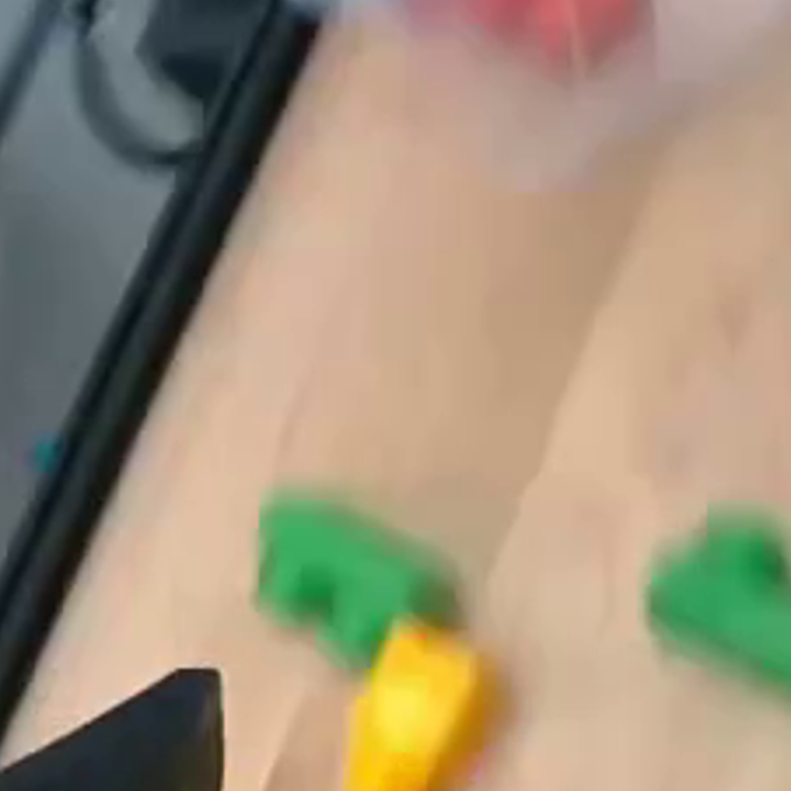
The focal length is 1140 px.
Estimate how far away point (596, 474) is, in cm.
37.4
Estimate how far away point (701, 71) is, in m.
0.39
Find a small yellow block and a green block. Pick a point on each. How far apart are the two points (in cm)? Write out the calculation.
Small yellow block: pixel (428, 684), depth ≈ 34.5 cm
Green block: pixel (351, 579), depth ≈ 36.4 cm
Gap in the image plane ≈ 3.9 cm
Depth gap = 36.4 - 34.5 = 1.9 cm
Total distance = √(gap in the image plane² + depth gap²) = √(3.9² + 1.9²) = 4.3 cm
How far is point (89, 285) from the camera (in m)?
1.63
